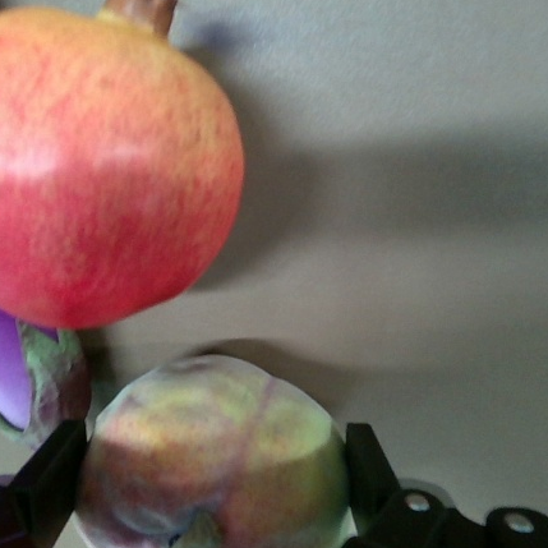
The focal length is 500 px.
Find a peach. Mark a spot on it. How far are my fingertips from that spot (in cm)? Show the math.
Where the fingertips would meet: at (219, 438), depth ≈ 16.4 cm
Peach: at (213, 459), depth ≈ 12.9 cm
Ahead = object depth - fingertip depth = 12.9 - 16.4 = -3.5 cm
Right of the fingertips ≈ 0.1 cm
Down from the fingertips ≈ -0.7 cm
Total distance = √(ahead² + right² + down²) = √((-3.5)² + 0.1² + (-0.7)²) = 3.6 cm
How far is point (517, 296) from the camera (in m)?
0.15
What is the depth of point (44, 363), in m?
0.16
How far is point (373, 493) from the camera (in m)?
0.12
